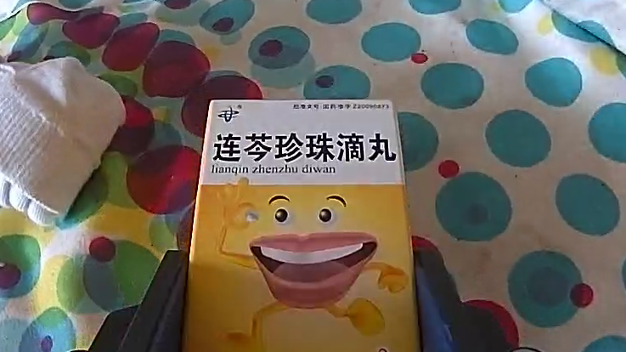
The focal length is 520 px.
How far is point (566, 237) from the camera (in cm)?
14.6
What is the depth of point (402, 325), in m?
0.100
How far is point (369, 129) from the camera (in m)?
0.132
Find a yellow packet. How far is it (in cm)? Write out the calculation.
Pixel: (300, 298)
Edges: (188, 272), (412, 272)
Apparent size = 412 - 188 = 224 px
True size: about 4.8 cm
Depth = focal length * true size / apparent size = 520 * 4.8 / 224 = 11.1 cm
